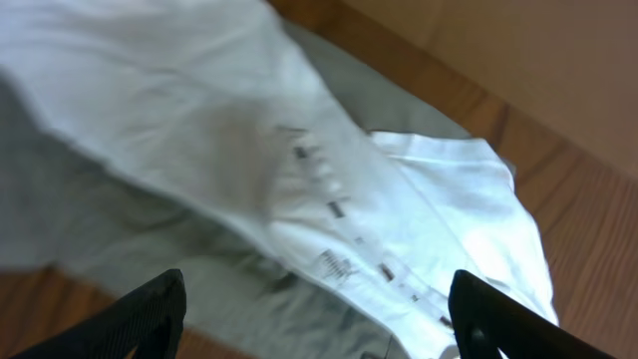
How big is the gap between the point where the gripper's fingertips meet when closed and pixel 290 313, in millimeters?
170

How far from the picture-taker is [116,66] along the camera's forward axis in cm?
26.2

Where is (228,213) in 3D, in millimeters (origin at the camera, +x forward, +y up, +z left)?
(245, -27, 66)

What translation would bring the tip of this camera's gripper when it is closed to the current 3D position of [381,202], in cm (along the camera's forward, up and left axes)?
(14.2, 1.7, -4.8)

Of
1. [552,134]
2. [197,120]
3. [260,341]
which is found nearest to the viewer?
[260,341]

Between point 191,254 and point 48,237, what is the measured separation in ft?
0.368

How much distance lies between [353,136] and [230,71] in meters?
0.124

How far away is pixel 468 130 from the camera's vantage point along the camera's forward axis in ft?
0.958

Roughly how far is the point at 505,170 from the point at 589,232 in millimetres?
90

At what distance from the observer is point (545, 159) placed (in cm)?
28.8

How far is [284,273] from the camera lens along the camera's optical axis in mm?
254

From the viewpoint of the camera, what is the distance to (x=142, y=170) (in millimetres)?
246

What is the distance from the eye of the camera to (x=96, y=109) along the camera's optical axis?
24.7 cm

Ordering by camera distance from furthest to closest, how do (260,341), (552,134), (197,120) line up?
1. (552,134)
2. (197,120)
3. (260,341)

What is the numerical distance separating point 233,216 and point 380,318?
129mm

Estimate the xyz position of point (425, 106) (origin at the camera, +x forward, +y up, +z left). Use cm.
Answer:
(29.3, 6.5, -9.9)

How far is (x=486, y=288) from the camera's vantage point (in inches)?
3.15

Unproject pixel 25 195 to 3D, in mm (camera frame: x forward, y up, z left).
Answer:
(256, -14, 232)

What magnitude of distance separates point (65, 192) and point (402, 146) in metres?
0.276

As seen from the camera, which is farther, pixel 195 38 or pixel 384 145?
pixel 195 38

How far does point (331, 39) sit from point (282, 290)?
0.234 m

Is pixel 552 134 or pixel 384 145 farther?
pixel 552 134

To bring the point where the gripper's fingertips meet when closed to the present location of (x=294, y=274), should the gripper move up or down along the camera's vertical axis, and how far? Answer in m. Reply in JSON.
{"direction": "down", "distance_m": 0.041}

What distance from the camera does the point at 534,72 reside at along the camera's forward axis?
0.266 meters

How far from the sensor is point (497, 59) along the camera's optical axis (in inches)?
10.89

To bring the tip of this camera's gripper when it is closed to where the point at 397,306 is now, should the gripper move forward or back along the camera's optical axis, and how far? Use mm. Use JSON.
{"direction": "forward", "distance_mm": 127}
